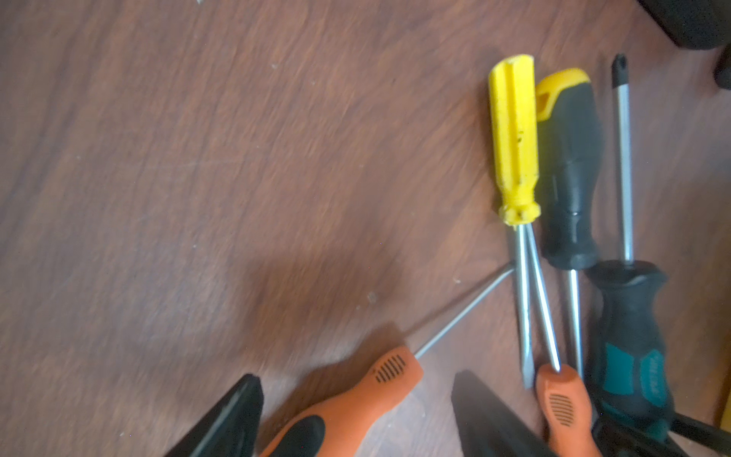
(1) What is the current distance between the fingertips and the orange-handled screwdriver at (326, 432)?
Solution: 2.8 cm.
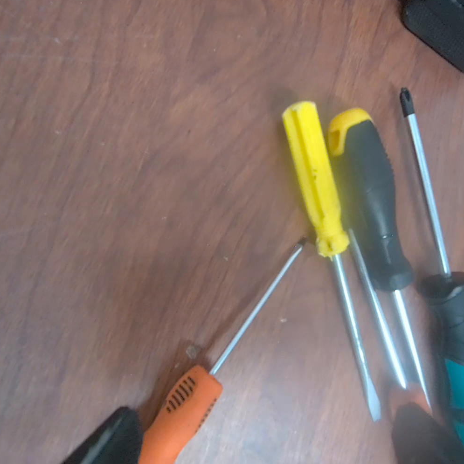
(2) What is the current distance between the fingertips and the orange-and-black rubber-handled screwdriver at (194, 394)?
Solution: 4.6 cm.
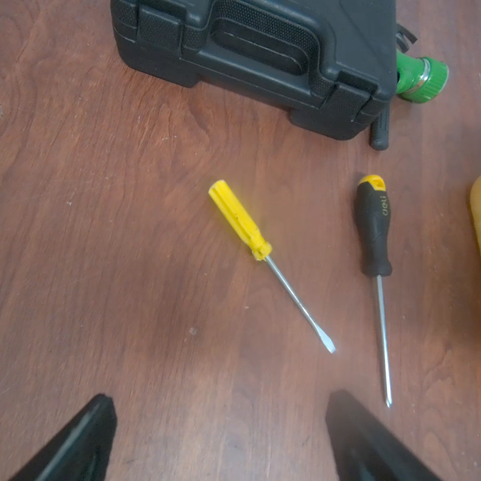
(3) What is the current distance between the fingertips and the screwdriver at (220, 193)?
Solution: 15.2 cm.
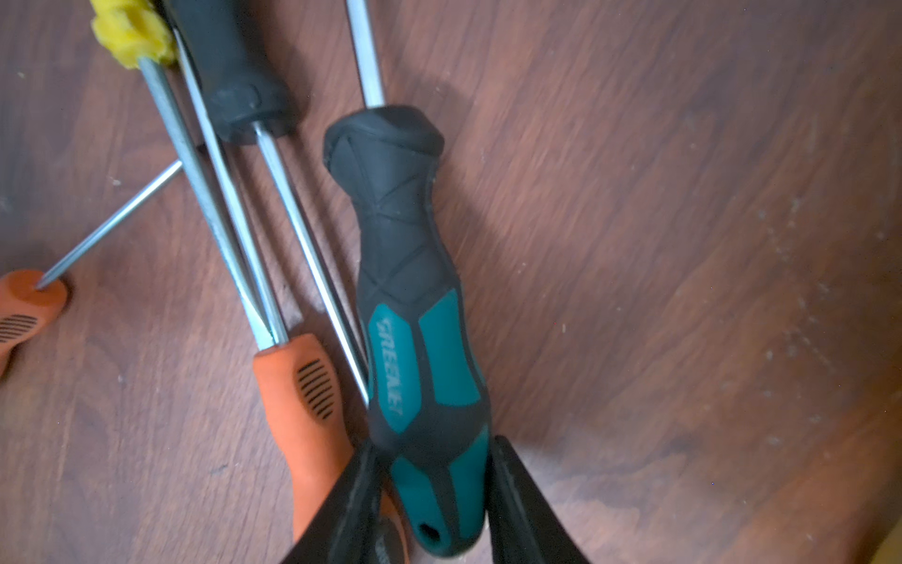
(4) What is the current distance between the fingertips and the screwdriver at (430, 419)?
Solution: 2.9 cm.
